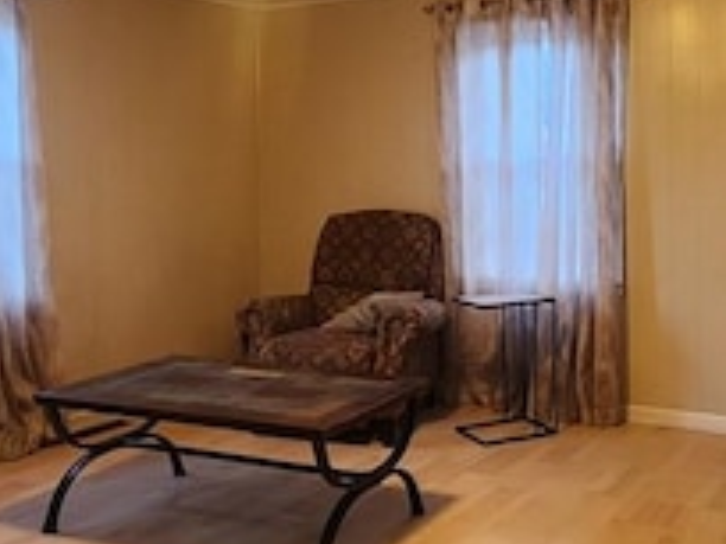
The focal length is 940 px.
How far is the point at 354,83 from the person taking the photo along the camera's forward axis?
18.3 feet

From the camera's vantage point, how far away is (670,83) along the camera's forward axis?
4441 millimetres

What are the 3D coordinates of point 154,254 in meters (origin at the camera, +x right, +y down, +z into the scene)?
(-1.10, -0.12, 5.37)

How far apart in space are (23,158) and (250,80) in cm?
174

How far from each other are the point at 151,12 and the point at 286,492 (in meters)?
2.78

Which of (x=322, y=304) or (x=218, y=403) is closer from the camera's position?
(x=218, y=403)

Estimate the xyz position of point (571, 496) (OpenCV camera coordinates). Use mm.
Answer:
(846, 880, 3742)

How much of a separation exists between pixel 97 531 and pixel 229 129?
2806mm

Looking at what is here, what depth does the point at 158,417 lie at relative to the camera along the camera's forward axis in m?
3.38

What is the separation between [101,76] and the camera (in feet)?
16.5

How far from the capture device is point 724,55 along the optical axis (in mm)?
4265

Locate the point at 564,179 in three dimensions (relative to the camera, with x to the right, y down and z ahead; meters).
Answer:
(1.05, -0.48, 4.72)

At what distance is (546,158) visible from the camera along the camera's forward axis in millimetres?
4785

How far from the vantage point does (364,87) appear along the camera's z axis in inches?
217

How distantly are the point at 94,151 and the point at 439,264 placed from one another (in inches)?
74.3

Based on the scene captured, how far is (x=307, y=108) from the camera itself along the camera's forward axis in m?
5.79

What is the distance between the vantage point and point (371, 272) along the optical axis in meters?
5.39

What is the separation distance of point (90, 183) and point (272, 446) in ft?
5.36

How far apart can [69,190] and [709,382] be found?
3.31 meters

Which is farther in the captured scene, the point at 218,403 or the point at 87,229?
the point at 87,229
